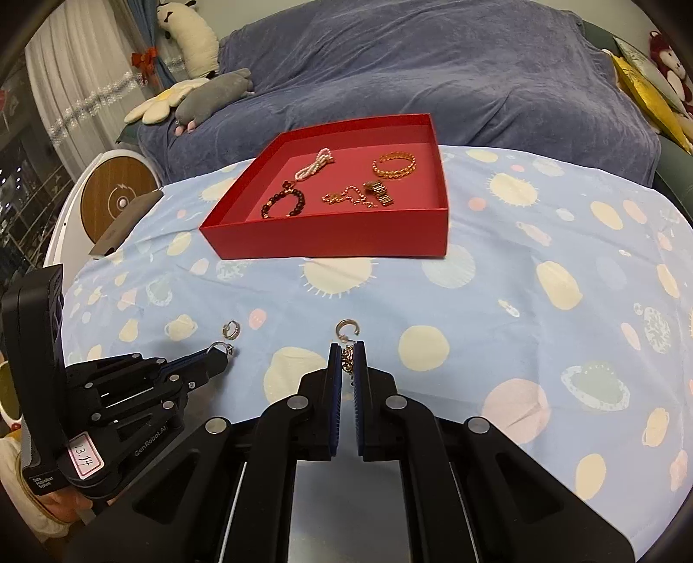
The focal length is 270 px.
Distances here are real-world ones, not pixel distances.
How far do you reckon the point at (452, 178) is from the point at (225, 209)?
About 0.273 m.
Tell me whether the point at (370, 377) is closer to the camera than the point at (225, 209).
Yes.
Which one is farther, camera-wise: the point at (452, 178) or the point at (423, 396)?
The point at (452, 178).
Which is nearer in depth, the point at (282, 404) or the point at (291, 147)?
The point at (282, 404).
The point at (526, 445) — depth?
About 0.113 m.
